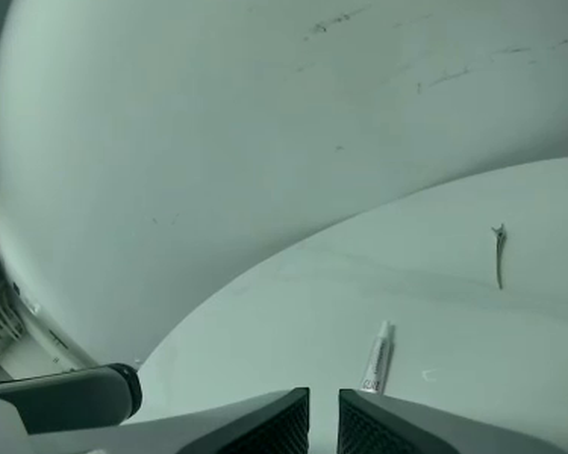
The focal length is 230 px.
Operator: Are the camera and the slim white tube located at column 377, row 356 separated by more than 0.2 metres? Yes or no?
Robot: no
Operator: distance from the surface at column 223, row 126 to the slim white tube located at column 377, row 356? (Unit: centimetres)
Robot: That's roughly 45.0 centimetres.
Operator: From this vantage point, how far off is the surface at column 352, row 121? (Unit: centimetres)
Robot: Looks like 36.1 centimetres.
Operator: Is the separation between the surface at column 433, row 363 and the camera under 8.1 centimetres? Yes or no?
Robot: no
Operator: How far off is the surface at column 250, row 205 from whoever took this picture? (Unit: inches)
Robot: Somewhere near 19.3 inches.
